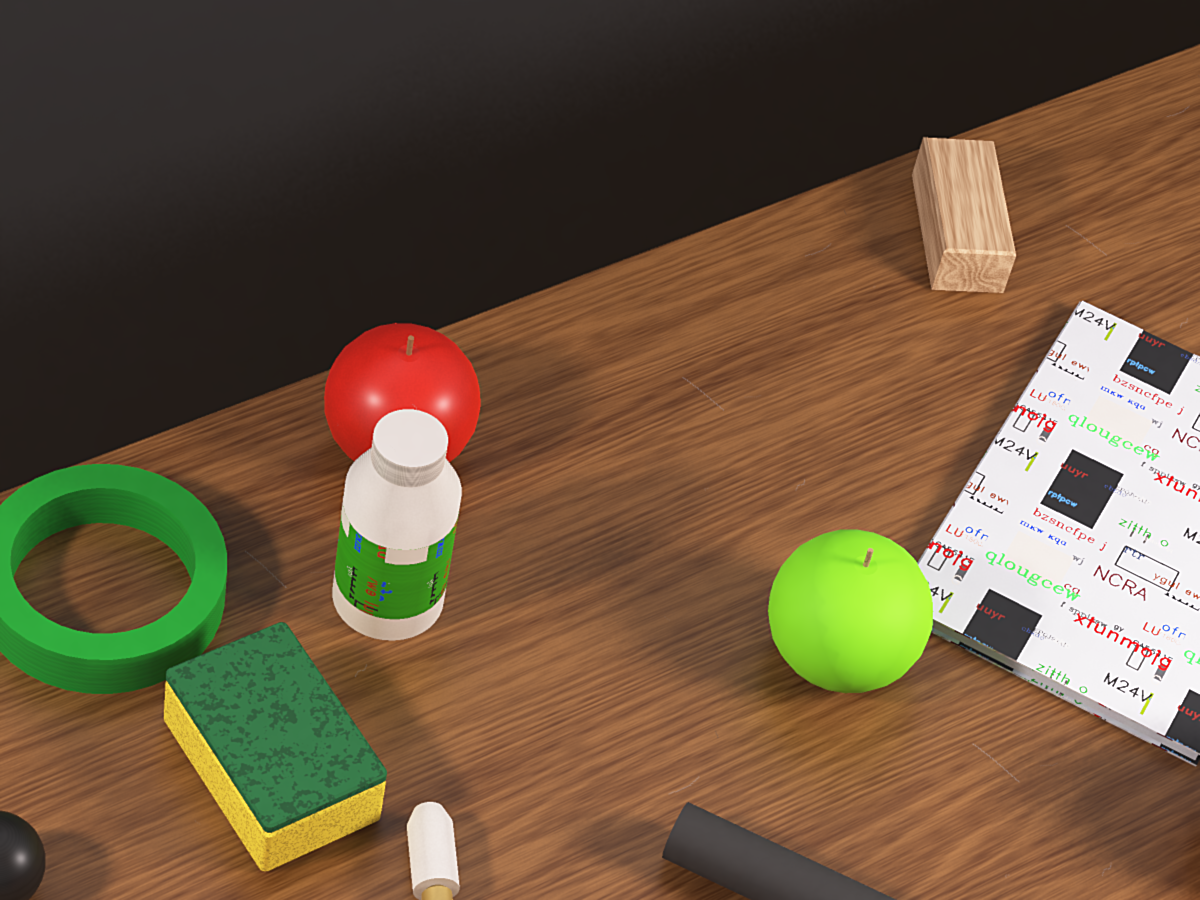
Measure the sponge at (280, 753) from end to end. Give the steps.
Actual span ≈ 9.1 cm
Edges: (214, 650), (336, 839)
Span in pixels = √((336 - 214)² + (839 - 650)²) = 225 px
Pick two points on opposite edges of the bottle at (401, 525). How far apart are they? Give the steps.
Actual span ≈ 4.7 cm
Edges: (341, 517), (454, 532)
Span in pixels = √((454 - 341)² + (532 - 517)²) = 114 px
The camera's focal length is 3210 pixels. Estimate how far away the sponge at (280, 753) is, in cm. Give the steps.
Distance = focal length × actual span / span in pixels = 3210 × 9.1 / 225 = 129.8 cm
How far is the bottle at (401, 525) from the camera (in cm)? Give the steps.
Distance = focal length × actual span / span in pixels = 3210 × 4.7 / 114 = 132.3 cm
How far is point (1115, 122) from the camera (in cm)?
161.8
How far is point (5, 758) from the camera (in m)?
1.289
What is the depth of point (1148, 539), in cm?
143.3
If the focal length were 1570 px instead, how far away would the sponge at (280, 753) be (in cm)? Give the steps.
Distance = focal length × actual span / span in pixels = 1570 × 9.1 / 225 = 63.5 cm
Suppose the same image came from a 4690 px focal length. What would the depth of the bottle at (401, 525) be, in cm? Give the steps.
Distance = focal length × actual span / span in pixels = 4690 × 4.7 / 114 = 193.4 cm
